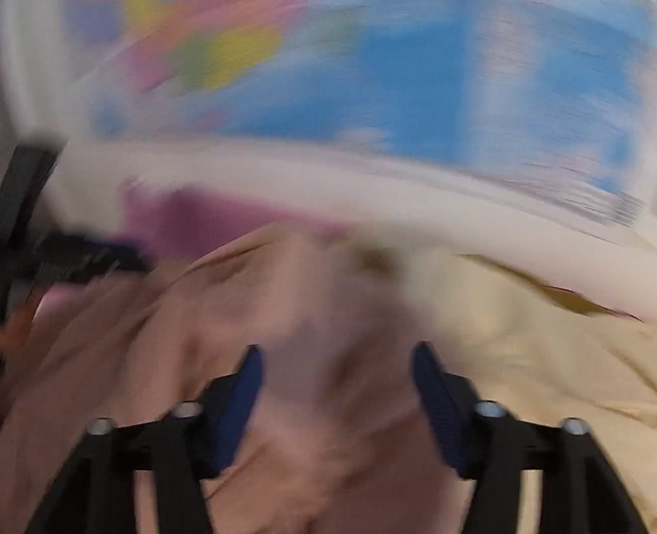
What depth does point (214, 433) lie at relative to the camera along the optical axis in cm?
6.9

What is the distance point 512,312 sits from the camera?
19.4 centimetres

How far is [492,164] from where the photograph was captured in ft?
0.607

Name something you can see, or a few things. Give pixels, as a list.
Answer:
- pale yellow cloth (561,378)

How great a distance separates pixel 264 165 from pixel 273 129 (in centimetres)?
4.5

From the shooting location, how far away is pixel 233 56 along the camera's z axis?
23.3cm

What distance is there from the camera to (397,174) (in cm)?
23.4

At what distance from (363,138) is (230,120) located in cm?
15.2

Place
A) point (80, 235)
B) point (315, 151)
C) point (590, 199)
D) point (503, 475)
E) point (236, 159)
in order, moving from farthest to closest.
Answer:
1. point (236, 159)
2. point (315, 151)
3. point (80, 235)
4. point (590, 199)
5. point (503, 475)

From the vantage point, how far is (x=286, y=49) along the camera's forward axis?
207 millimetres

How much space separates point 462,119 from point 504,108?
0.103ft

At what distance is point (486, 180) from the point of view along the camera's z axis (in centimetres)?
19.6

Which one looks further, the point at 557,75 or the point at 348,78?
the point at 348,78

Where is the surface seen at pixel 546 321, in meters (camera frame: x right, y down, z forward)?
(0.157, 0.040, 0.182)

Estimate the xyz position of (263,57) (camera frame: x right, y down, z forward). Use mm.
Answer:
(-58, -181, 221)

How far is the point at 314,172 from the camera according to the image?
276 millimetres

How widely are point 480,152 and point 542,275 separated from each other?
0.372 feet

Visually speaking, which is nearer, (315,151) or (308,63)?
(308,63)
